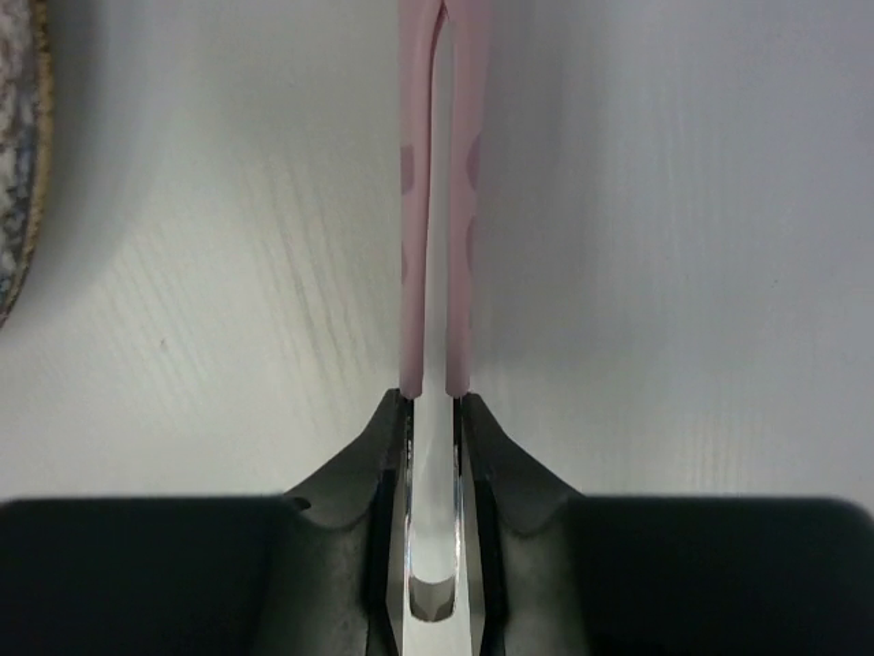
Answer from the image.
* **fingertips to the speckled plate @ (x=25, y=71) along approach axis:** 3.4 centimeters
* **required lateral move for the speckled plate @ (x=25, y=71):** left
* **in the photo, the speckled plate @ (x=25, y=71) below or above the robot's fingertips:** above
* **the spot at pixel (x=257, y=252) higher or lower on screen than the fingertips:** higher
